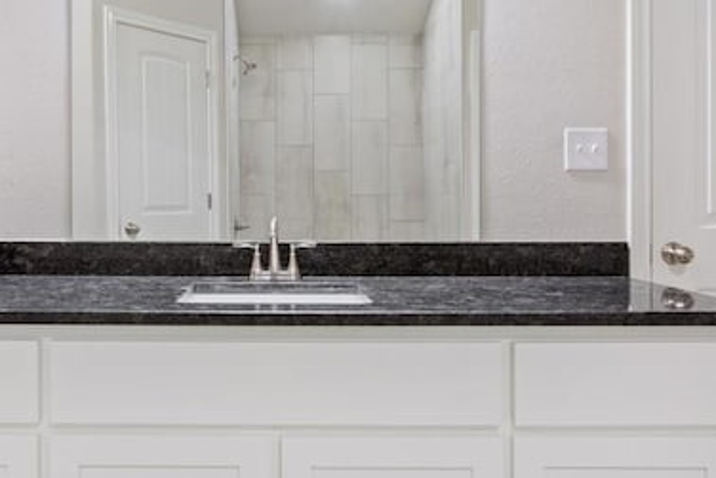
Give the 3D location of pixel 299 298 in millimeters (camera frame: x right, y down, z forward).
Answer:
(-135, 134, 1754)

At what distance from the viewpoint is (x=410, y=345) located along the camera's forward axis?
4.73 ft

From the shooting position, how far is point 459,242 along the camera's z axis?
2.06 meters

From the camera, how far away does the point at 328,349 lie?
1.42 metres

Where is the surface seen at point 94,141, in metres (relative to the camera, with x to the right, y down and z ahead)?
(-0.71, -0.26, 1.97)

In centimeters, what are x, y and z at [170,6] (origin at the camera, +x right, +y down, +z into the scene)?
(-50, -62, 197)

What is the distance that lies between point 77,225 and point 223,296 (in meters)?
0.50

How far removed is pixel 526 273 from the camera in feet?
6.78

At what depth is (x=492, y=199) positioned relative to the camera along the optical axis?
6.83 feet

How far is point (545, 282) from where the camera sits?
198 cm

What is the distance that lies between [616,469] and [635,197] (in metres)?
0.86

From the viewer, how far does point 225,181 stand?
201cm

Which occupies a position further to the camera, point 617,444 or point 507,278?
point 507,278

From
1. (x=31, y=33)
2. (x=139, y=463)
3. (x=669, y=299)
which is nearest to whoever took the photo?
(x=139, y=463)

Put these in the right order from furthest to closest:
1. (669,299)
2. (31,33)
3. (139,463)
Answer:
(31,33), (669,299), (139,463)

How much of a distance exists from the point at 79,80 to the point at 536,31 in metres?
1.23

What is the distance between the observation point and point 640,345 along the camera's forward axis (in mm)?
1475

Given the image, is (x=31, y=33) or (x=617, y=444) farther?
(x=31, y=33)

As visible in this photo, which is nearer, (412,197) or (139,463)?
(139,463)

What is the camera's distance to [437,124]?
6.71ft

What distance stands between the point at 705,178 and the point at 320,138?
1.02 meters

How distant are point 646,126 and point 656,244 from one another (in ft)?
1.03

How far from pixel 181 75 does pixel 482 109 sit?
0.81 meters
